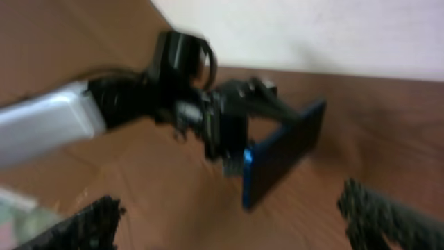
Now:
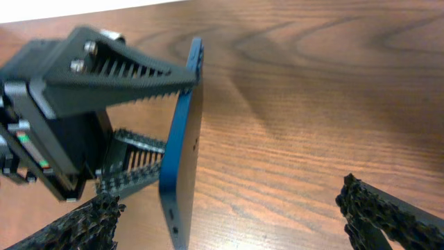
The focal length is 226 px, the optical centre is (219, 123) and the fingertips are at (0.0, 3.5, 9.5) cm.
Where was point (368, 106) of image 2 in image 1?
out of view
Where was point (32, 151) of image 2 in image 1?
[208, 126]
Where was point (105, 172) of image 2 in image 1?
[231, 158]
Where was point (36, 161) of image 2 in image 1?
[207, 132]
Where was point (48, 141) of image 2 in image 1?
[216, 124]
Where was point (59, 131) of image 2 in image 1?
[222, 122]
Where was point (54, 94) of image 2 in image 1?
[227, 103]
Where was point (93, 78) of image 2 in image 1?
[246, 102]
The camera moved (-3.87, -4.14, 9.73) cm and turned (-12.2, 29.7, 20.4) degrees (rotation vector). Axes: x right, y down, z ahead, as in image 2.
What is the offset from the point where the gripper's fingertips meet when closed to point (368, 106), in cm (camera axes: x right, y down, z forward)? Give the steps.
Match in image 1: out of view, so can't triangulate
Depth by eye ~ 27.4 cm
Right of the camera ~ 18.3 cm
Down from the camera ~ -2.1 cm
Offset = (right, down, depth) - fingertips = (18.3, -2.1, 27.4) - (0.0, 3.5, 9.5) = (18.3, -5.6, 17.9) cm
Between the fingers? no
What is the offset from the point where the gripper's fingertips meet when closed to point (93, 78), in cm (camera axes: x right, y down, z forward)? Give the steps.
Match in image 1: (246, 102)
Lens distortion: small, but the point shifts too little to triangulate reliably
Depth by eye ~ 10.9 cm
Right of the camera = (x - centre x) * depth / focal length = (93 - 219) * 10.9 / 226 = -6.1 cm
Down from the camera = (y - centre y) * depth / focal length = (78 - 123) * 10.9 / 226 = -2.2 cm
Offset = (right, down, depth) - fingertips = (-6.1, -2.2, 10.9) - (0.0, 3.5, 9.5) = (-6.1, -5.7, 1.4) cm
Between the fingers? no
